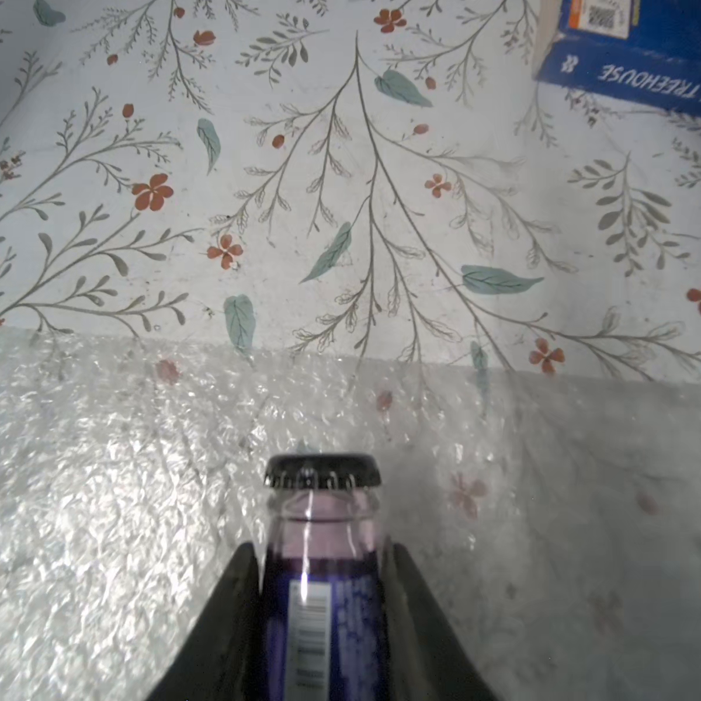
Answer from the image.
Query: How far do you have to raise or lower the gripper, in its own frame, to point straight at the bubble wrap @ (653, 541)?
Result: 3.0 centimetres down.
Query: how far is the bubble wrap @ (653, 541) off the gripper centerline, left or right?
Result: 11.3 centimetres right.
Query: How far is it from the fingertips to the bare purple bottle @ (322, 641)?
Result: 2.8 centimetres.
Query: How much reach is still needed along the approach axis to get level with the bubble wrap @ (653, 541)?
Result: 3.2 centimetres.
